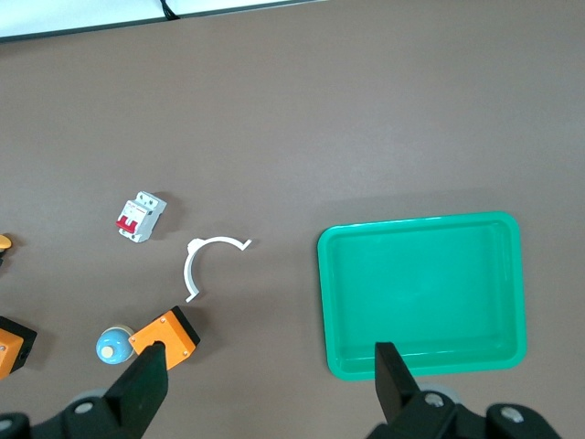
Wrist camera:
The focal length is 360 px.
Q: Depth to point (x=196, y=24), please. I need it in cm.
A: around 60.4 centimeters
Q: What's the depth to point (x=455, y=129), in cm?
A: around 59.8 centimeters
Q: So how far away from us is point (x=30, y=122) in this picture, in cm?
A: around 62.1 centimeters
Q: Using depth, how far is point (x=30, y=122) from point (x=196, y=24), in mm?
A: around 342 millimeters
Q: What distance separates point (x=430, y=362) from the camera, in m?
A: around 0.602 meters
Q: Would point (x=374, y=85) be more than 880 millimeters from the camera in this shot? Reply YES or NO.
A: NO
